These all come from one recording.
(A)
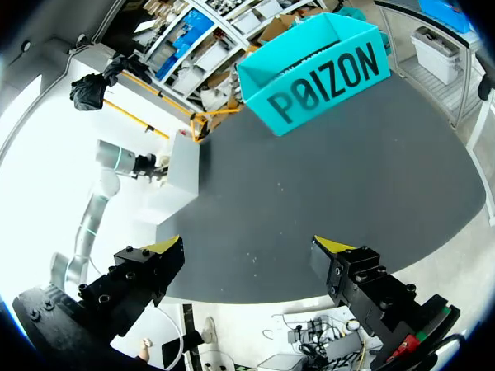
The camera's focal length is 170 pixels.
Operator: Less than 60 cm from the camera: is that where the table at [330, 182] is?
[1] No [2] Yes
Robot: 2
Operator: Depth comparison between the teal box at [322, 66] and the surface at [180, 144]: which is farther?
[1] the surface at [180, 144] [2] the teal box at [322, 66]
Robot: 1
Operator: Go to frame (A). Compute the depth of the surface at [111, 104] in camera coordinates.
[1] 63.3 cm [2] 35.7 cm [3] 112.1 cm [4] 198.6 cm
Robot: 3
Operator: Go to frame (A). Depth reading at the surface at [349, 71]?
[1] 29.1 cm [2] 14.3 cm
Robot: 1
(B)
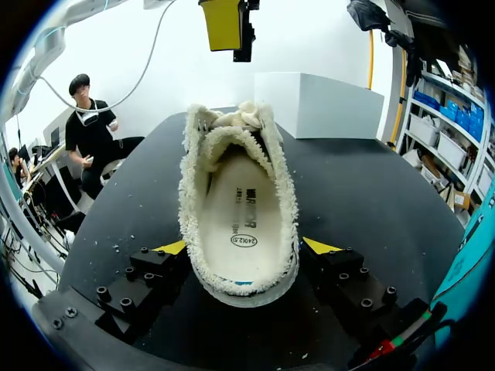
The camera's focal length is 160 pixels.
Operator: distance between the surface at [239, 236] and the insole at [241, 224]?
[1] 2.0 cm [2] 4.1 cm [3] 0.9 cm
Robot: 3
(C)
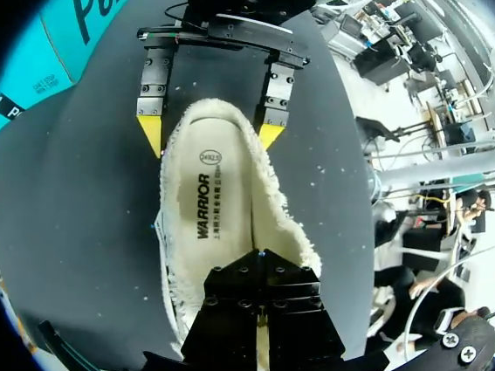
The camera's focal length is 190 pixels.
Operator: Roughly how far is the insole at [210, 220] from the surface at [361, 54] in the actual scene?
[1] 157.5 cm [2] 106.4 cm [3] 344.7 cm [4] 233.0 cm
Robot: 4
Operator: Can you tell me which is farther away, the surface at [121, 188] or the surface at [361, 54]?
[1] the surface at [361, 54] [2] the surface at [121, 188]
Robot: 1
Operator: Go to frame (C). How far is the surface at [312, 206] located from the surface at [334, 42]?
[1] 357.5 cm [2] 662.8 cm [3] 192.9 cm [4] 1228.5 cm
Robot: 3
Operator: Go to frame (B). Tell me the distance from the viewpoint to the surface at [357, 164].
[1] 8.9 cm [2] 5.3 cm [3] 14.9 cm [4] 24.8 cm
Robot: 4
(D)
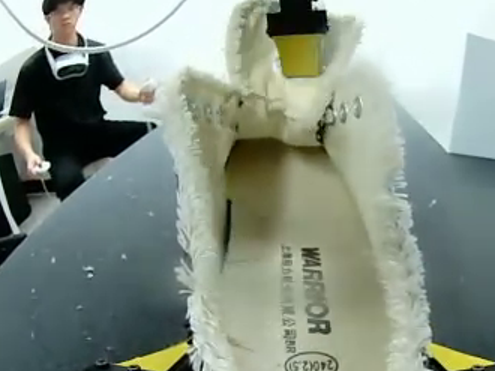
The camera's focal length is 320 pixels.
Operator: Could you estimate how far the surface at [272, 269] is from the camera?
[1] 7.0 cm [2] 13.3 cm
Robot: 2
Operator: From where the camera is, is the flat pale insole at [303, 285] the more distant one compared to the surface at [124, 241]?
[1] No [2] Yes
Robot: 1
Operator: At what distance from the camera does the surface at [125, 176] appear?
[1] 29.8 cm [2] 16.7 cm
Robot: 1
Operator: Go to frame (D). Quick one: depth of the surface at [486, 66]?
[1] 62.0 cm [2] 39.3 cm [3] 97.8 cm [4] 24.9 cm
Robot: 4
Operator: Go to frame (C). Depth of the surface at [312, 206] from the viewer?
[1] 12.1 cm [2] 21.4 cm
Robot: 2
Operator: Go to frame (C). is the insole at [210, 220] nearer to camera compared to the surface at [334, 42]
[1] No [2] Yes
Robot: 2
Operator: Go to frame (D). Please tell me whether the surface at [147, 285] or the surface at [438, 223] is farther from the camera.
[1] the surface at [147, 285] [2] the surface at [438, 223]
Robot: 2
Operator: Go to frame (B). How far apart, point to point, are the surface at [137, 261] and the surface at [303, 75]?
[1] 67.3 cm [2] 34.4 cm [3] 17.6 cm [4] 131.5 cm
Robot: 2
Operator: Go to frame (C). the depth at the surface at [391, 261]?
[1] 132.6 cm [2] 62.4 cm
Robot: 1
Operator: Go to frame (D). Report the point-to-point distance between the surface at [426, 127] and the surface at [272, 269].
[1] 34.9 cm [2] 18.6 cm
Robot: 1
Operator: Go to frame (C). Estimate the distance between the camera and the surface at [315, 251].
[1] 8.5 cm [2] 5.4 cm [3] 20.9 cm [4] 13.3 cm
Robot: 3
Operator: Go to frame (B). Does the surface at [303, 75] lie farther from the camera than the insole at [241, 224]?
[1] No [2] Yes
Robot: 2
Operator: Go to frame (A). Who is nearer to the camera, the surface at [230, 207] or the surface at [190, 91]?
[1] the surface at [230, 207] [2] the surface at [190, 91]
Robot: 1
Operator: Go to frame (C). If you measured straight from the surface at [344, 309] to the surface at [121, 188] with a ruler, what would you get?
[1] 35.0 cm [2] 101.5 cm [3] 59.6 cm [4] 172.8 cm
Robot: 1
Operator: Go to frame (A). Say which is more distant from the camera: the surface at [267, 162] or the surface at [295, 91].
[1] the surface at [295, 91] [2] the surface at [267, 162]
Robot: 2
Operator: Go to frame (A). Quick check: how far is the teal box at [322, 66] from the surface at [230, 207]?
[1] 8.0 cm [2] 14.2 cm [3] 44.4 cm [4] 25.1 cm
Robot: 3
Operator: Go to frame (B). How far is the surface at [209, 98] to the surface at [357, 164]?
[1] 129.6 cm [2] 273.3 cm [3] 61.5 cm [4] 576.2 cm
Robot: 1
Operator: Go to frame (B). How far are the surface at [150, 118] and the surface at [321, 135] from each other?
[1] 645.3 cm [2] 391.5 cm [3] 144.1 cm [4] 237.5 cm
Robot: 3
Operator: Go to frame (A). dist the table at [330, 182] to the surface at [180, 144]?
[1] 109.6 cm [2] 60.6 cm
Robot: 2
